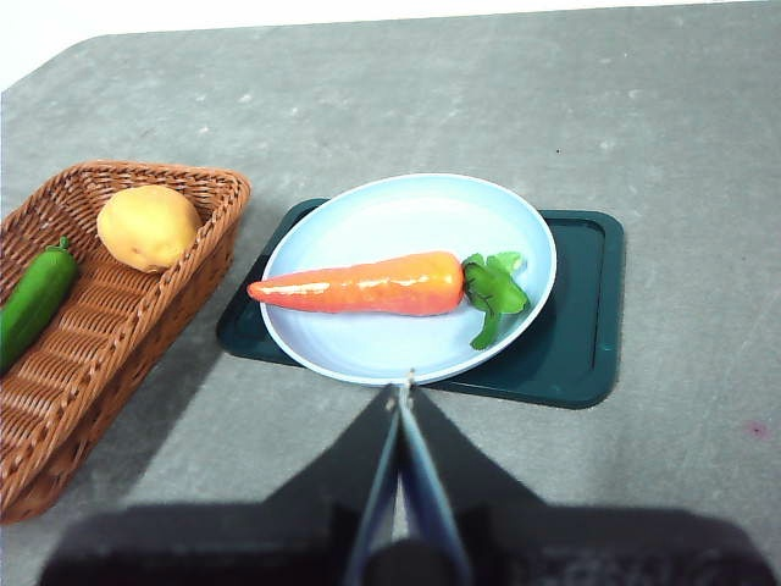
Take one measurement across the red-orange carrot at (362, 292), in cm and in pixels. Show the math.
Physical size ≈ 12.4 cm
Opposite edges: (273, 306), (464, 278)
Size in pixels = √((464 − 273)² + (306 − 278)²) = 193 px
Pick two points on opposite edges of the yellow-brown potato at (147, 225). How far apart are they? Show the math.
Physical size ≈ 6.4 cm
Opposite edges: (128, 265), (167, 187)
Size in pixels = √((167 − 128)² + (265 − 187)²) = 87 px
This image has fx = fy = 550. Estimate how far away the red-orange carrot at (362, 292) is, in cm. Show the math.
Depth = focal length × physical size / size in pixels = 550 × 12.4 / 193 = 35.3 cm
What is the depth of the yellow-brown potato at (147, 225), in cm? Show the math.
Depth = focal length × physical size / size in pixels = 550 × 6.4 / 87 = 40.5 cm
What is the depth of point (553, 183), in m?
0.448
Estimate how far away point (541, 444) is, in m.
0.300
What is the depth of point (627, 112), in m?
0.496
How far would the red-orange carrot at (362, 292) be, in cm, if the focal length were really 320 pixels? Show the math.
Depth = focal length × physical size / size in pixels = 320 × 12.4 / 193 = 20.6 cm
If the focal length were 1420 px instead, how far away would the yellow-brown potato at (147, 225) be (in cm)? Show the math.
Depth = focal length × physical size / size in pixels = 1420 × 6.4 / 87 = 104.5 cm
